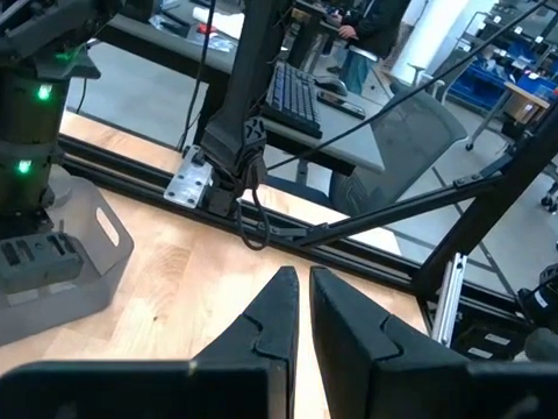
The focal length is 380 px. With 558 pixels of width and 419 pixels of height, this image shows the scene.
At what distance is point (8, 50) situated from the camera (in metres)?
0.204

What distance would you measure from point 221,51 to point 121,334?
615 millimetres

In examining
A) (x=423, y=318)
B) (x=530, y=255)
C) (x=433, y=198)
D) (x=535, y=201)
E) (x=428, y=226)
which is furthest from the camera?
(x=535, y=201)

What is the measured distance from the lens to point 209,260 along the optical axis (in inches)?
19.86

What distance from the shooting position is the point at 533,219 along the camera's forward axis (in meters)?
3.985

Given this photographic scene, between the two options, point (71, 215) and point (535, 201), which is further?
point (535, 201)

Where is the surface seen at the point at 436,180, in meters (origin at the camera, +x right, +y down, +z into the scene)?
(1.556, -0.282, 3.780)

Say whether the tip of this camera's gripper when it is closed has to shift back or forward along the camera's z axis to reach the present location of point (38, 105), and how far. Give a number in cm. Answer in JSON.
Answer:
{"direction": "forward", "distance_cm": 13.1}

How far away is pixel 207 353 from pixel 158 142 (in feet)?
7.679

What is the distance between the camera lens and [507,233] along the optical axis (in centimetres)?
342.7

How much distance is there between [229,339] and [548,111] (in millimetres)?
549

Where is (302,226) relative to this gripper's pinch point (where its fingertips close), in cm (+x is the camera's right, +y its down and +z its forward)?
(3.2, 0.7, 50.2)

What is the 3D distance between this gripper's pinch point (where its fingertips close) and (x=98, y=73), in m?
0.255

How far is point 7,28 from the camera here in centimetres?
20.0

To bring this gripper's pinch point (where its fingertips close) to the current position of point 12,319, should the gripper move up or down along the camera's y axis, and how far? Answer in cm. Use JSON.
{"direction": "down", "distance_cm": 7.2}

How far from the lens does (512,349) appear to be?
0.663 meters

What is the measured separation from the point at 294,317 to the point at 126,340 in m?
0.349

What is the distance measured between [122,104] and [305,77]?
182.0 cm

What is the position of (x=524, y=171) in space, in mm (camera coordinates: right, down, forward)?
(317, -49, 494)

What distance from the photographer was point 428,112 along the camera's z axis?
1272 millimetres

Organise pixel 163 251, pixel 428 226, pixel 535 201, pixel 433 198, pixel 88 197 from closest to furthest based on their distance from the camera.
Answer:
pixel 88 197
pixel 163 251
pixel 433 198
pixel 428 226
pixel 535 201

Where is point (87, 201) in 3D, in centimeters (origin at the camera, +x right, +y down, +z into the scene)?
(-21.7, -0.9, 41.8)

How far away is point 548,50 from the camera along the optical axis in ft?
15.171

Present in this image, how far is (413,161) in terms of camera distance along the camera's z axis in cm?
112.6

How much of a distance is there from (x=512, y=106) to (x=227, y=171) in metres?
5.760

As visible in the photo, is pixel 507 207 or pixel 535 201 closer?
pixel 507 207
